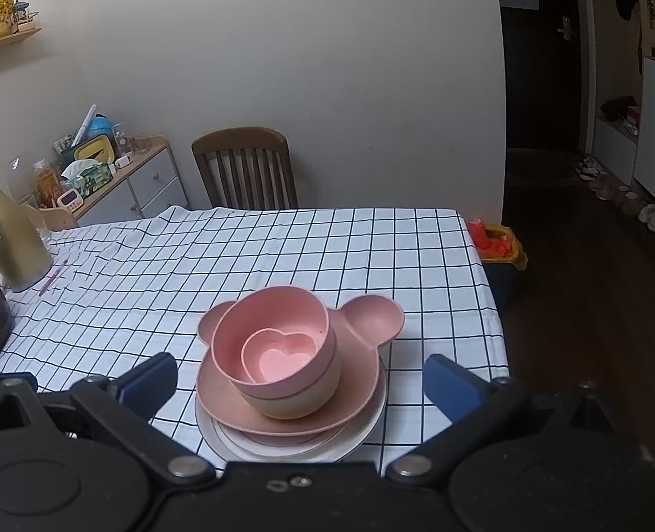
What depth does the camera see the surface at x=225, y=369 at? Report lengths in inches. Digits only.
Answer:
12.9
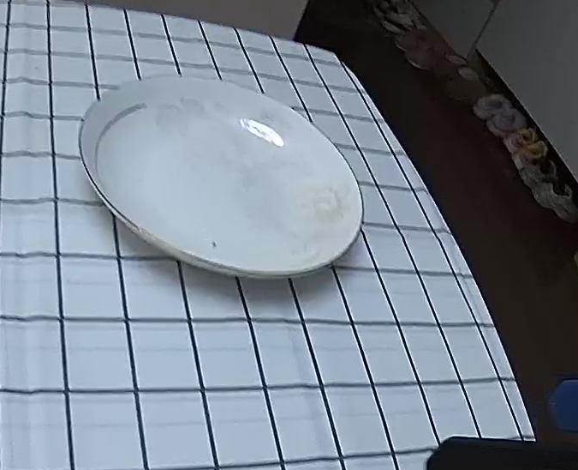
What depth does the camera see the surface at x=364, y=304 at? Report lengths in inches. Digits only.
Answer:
17.7
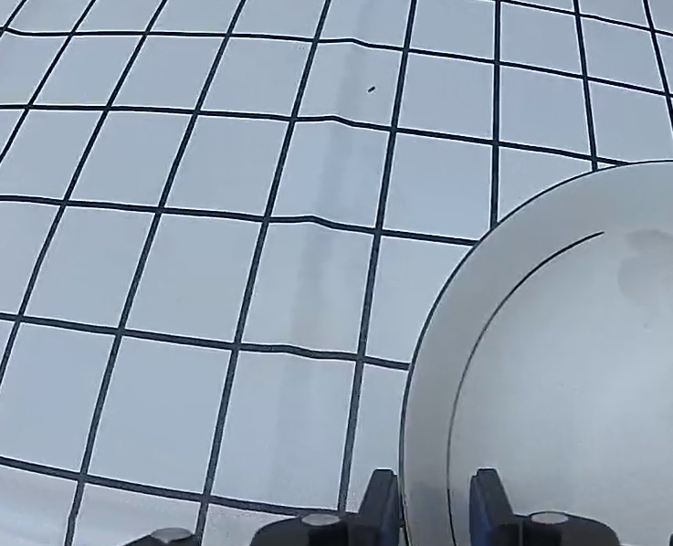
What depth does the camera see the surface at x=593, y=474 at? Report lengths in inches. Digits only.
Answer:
6.6
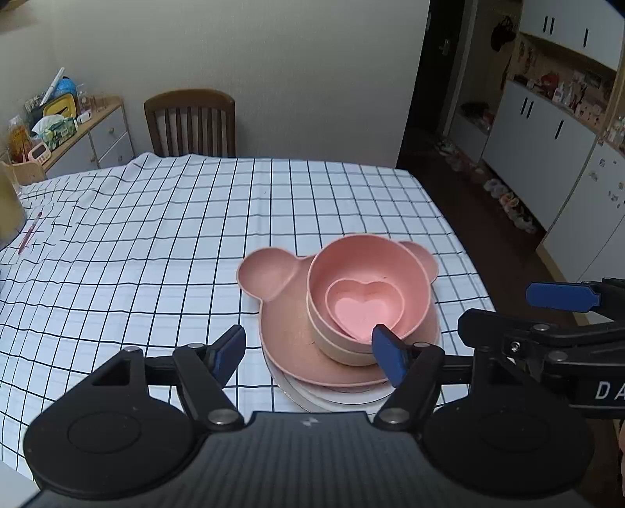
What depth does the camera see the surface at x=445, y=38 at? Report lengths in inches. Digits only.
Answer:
79.0
